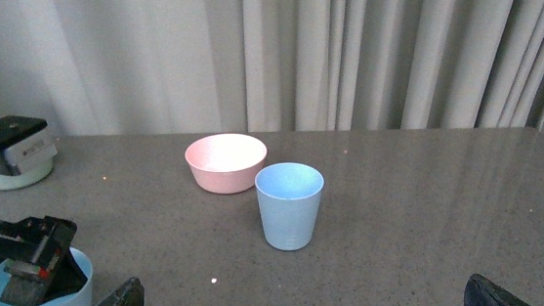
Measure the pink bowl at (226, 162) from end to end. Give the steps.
Actual span ≈ 11.2 cm
Edge pixels: (188, 163), (263, 163)
Span in pixels = 263 - 188 = 75 px
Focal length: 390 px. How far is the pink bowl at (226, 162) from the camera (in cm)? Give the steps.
Distance = focal length × actual span / span in pixels = 390 × 11.2 / 75 = 58.2 cm
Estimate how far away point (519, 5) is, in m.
0.603
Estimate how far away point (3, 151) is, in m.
0.268
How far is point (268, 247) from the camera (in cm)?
45.9
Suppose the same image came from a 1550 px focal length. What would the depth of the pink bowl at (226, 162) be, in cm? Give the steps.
Distance = focal length × actual span / span in pixels = 1550 × 11.2 / 75 = 231.5 cm
